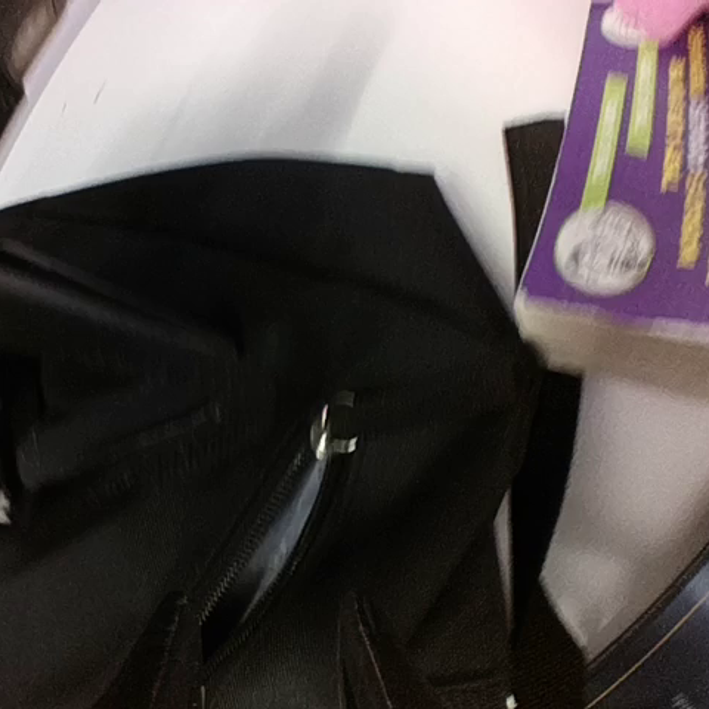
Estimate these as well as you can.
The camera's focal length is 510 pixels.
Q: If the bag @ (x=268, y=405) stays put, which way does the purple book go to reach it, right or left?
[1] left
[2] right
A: [1]
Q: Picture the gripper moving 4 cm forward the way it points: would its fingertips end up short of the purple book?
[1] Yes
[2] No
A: [2]
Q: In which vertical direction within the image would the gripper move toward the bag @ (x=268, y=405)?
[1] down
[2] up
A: [2]
